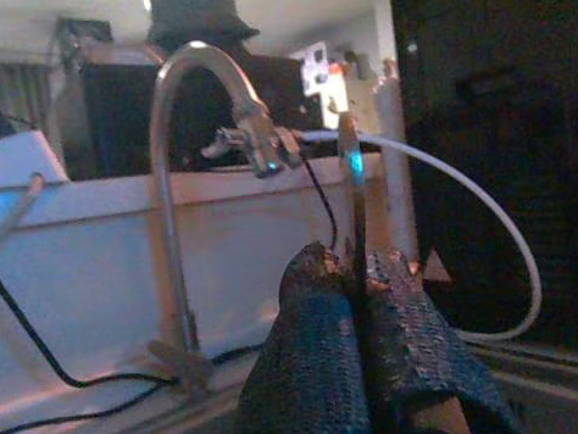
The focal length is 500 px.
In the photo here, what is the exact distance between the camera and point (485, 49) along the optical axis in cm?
51.2

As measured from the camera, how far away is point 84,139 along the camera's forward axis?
2.004ft

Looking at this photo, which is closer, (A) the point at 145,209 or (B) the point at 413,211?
(A) the point at 145,209

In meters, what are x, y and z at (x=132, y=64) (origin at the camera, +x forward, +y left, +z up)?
(0.623, 0.193, 0.189)

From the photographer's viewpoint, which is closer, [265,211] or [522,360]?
[522,360]

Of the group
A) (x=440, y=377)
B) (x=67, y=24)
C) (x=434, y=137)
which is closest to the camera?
(x=440, y=377)

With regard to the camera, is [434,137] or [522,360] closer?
[522,360]

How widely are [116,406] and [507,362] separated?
403 mm

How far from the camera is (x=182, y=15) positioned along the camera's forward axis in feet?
2.535

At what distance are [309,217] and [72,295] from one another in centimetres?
30.6

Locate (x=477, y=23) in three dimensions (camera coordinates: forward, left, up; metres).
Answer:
(0.515, -0.197, 0.201)

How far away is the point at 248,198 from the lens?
1.962 ft

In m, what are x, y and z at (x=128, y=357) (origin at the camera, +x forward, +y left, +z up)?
(0.519, 0.168, -0.149)

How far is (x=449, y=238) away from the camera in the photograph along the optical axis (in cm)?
58.9

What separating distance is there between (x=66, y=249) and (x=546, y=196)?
477mm

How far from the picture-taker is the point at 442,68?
0.559m

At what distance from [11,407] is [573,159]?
0.579 meters

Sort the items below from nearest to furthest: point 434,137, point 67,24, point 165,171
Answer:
point 165,171 < point 434,137 < point 67,24

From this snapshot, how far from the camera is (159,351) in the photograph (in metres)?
0.467

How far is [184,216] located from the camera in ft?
1.819

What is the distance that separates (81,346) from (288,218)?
283mm

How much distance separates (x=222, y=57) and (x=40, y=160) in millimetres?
189

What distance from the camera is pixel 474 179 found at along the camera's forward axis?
1.793 ft
